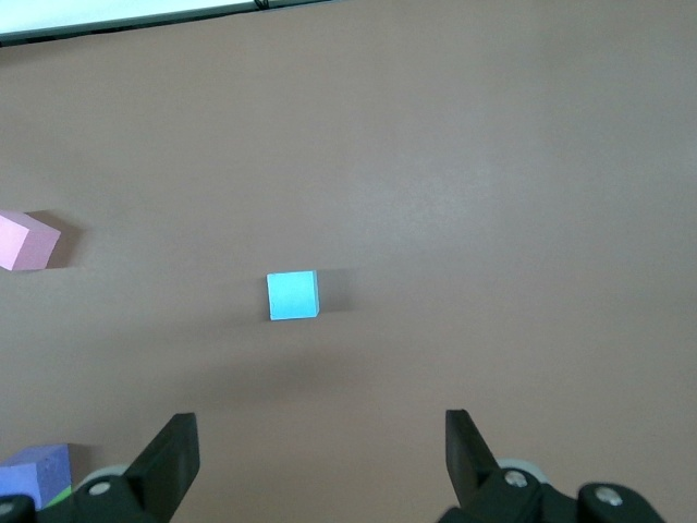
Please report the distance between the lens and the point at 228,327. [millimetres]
approx. 601 millimetres

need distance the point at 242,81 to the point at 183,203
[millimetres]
approx. 192 millimetres

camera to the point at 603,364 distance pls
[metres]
approx. 0.595 metres

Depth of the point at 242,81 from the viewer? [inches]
approx. 23.4 inches

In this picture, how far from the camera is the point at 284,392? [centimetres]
approx. 60.3 centimetres

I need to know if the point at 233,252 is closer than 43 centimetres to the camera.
no

